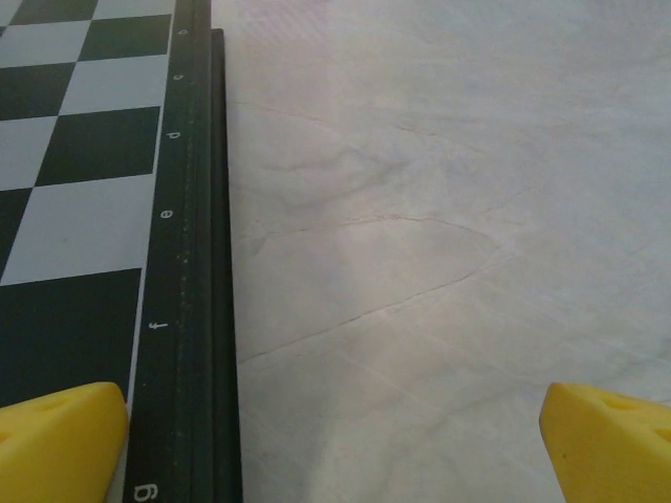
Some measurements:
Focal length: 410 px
From the camera, how far is the spot at pixel x=570, y=63?
Answer:
26.0cm.
Tell me which of the spot at pixel x=132, y=40 and the spot at pixel x=294, y=348 is more distant from the lens.
Answer:
The spot at pixel x=132, y=40.
What's the depth of the spot at pixel x=500, y=421 in this frame?
Answer:
13.4cm.
For the log: distance between the spot at pixel x=570, y=63 and the spot at pixel x=438, y=288?
Answer:
20.0cm.
What's the depth of the spot at pixel x=225, y=275 in this frame?
Answer:
15.8cm.
how far away is the spot at pixel x=438, y=288 from the camera in this shot
Answer:
16.4cm.
Please verify whether the lens is less than 24cm from the spot at pixel x=642, y=316. Reply YES or NO.
Answer:
YES.
